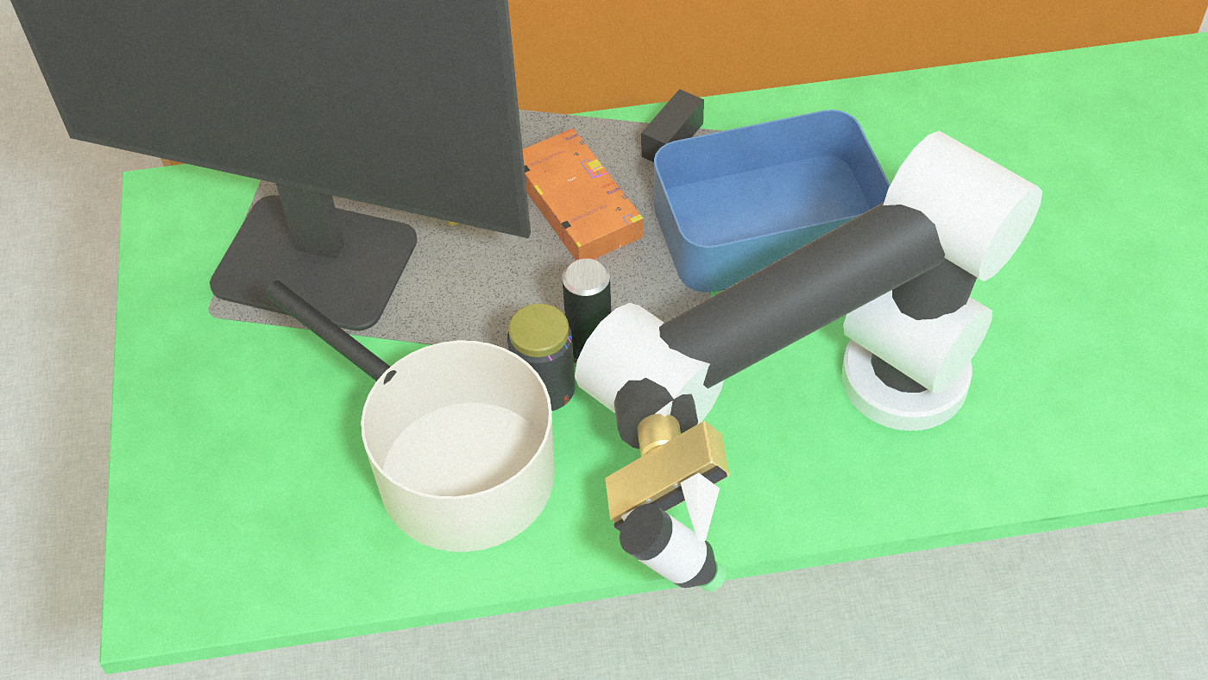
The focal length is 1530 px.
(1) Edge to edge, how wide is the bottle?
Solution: roughly 0.05 meters
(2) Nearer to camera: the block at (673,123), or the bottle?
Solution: the bottle
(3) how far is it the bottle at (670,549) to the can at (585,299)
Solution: roughly 0.36 meters
